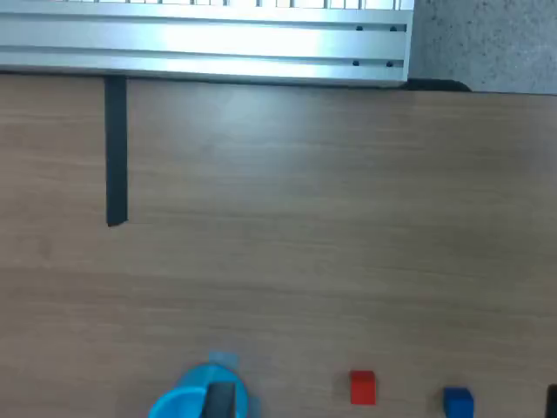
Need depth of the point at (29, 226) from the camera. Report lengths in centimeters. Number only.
59
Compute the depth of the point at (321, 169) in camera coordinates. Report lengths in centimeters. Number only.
55
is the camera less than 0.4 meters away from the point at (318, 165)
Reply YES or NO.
NO
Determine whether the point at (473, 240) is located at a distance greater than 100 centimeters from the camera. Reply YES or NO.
NO
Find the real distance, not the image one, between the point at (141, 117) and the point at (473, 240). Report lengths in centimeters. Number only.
37
